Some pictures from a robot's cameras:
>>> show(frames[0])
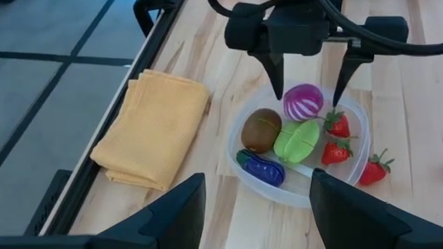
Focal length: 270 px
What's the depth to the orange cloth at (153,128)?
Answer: 42.3 centimetres
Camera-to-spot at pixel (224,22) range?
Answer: 57.9 centimetres
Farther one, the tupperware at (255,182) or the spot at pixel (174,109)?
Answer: the spot at pixel (174,109)
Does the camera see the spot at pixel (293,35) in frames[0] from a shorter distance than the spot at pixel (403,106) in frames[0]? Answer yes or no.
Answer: yes
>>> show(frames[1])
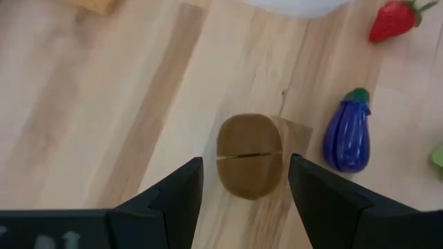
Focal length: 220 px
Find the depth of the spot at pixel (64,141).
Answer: 21.2 centimetres
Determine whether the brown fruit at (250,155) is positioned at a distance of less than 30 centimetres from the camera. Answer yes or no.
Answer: yes
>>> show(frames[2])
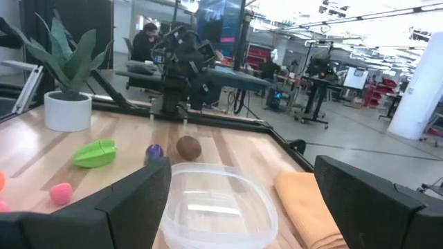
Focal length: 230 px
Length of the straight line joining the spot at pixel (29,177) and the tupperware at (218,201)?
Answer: 30.6 centimetres
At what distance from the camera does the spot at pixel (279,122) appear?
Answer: 449.0 centimetres
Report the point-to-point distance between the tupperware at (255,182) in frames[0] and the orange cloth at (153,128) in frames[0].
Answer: 19.2 centimetres
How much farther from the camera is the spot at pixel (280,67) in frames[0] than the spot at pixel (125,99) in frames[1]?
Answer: 12.3 centimetres
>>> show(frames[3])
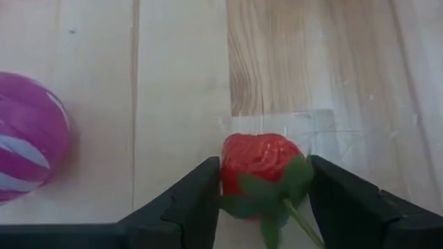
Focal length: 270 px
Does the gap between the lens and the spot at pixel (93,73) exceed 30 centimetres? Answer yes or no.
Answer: no
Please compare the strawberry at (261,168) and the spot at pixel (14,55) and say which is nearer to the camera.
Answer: the strawberry at (261,168)
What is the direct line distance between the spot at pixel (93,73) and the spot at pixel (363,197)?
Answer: 12.7 centimetres
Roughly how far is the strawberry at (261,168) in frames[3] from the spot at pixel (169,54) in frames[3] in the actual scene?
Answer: 7.4 centimetres
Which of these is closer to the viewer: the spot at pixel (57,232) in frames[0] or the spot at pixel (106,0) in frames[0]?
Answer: the spot at pixel (57,232) in frames[0]
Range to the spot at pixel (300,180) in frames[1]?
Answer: 9.1 centimetres
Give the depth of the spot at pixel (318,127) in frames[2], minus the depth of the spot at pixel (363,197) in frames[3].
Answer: 464.5 centimetres
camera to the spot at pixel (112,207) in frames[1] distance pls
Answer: 20.1 centimetres
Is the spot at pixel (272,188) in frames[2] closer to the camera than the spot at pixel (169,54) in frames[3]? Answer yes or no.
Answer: no
